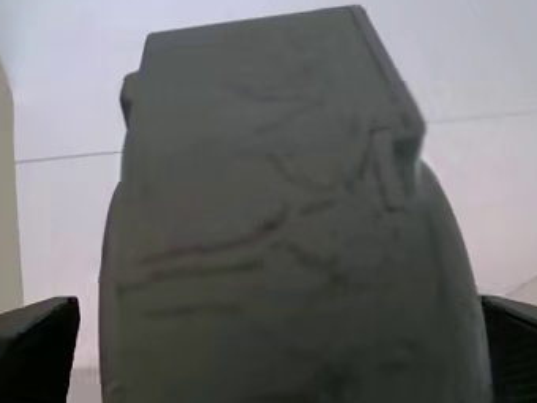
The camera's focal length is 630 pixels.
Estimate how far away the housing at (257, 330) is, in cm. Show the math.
Real size ~ 4.4 cm
Endpoints: (101, 342), (482, 315)
Size in pixels = sqrt((482 - 101)**2 + (342 - 315)**2) = 382 px
Depth = focal length * real size / size in pixels = 630 * 4.4 / 382 = 7.3 cm
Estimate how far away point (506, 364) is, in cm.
8.9
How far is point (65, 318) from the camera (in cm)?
9.8
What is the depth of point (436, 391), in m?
0.067
